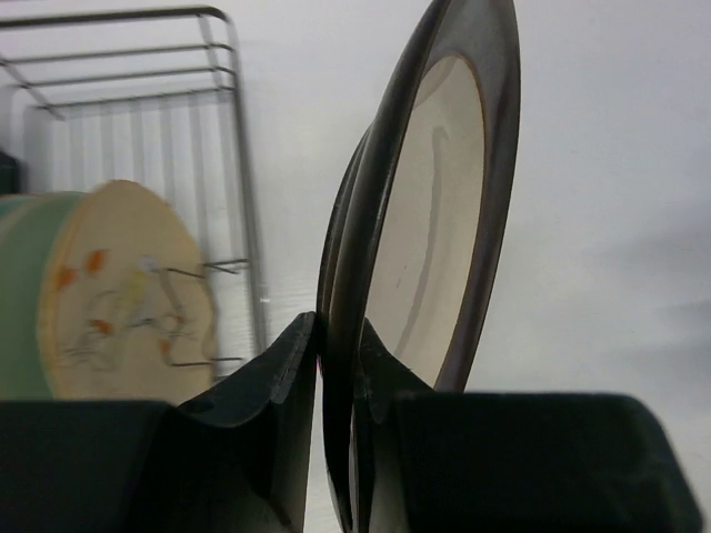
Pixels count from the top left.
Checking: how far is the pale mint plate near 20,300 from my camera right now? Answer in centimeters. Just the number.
24.7
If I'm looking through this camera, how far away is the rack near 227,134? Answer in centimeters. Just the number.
47.7
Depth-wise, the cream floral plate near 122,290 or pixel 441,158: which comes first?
pixel 441,158
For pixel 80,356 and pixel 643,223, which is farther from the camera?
pixel 643,223
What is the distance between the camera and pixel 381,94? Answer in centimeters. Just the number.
49.3
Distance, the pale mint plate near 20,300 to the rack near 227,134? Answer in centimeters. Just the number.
29.0
